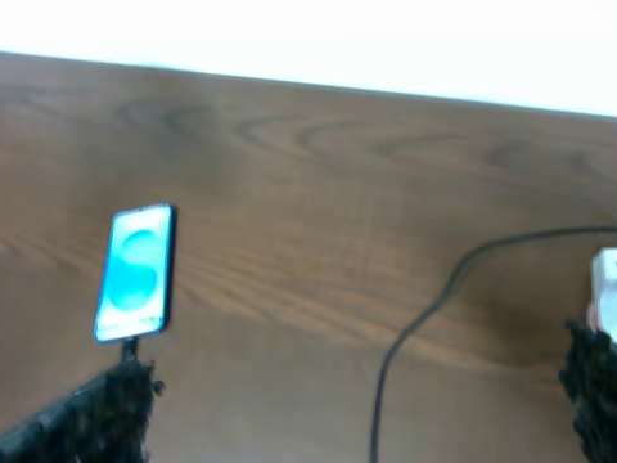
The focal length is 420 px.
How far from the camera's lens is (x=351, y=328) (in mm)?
403

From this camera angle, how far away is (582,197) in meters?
0.43

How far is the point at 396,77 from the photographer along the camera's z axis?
544 mm

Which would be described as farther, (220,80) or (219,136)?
(220,80)

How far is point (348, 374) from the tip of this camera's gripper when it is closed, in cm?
30.4

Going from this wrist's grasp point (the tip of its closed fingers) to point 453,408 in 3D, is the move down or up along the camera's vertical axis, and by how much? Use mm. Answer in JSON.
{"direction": "down", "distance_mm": 118}

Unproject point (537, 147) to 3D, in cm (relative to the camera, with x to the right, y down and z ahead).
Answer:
(27.6, -10.1, 47.9)

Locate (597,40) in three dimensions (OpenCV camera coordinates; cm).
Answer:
(30.6, -20.3, 41.6)

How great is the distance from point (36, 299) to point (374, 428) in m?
0.39

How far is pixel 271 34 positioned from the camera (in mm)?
553

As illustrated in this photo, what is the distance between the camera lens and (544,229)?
1.385 feet

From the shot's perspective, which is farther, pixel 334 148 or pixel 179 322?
pixel 334 148

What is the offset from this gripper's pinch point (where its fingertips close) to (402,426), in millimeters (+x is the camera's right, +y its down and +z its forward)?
(74, 132, 256)

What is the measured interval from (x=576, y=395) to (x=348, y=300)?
33.9 centimetres

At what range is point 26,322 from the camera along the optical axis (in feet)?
1.54

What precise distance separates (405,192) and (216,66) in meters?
0.36

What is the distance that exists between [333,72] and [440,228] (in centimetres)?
27.2

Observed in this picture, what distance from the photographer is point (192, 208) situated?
0.52m

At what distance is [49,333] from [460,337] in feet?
1.38

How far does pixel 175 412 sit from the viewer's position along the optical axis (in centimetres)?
39.1

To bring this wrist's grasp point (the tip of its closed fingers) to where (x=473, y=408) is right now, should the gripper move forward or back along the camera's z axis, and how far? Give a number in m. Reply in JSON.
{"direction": "forward", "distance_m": 0.253}

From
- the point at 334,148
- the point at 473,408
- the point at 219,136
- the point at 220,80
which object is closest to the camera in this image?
the point at 473,408

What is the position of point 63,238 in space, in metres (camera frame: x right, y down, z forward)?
(-0.293, 0.008, 0.523)

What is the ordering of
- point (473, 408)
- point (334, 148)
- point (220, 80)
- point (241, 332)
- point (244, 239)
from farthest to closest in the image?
point (220, 80) → point (334, 148) → point (244, 239) → point (241, 332) → point (473, 408)

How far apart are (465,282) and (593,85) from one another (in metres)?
0.28

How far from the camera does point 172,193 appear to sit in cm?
53.3

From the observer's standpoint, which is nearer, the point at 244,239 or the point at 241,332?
the point at 241,332
